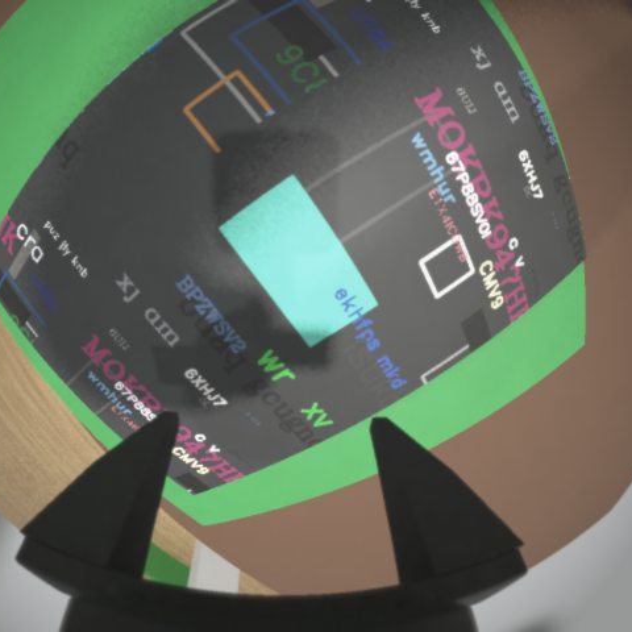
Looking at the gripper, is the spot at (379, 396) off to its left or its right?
Going by the photo, right.
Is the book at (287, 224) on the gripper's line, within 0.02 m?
No.
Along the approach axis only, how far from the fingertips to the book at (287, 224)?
Roughly 4.1 cm.
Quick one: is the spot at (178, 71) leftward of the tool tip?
Yes.
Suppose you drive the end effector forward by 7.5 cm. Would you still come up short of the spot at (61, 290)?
No.
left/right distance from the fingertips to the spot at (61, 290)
Around 8.8 cm left.
